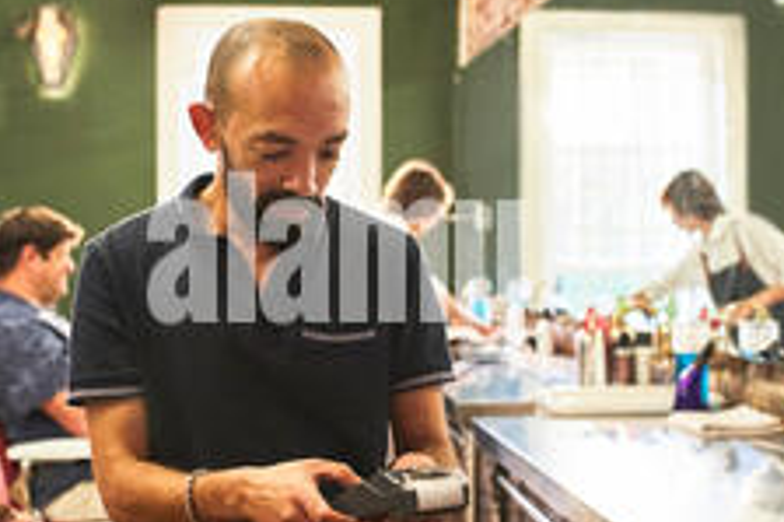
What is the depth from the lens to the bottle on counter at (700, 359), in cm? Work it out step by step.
Edges: (701, 309), (691, 410)
Physical size parallel to the image plane ≈ 30.0 cm
Apparent size = √((701 - 691)² + (410 - 309)²) = 101 px
Focal length ≈ 1220 px
Depth = focal length · physical size / apparent size = 1220 · 30.0 / 101 = 362.4 cm
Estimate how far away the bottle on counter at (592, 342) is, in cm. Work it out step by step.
Edges: (596, 308), (593, 386)
Physical size parallel to the image plane ≈ 25.0 cm
Apparent size = √((596 - 593)² + (386 - 308)²) = 78 px
Depth = focal length · physical size / apparent size = 1220 · 25.0 / 78 = 391.0 cm
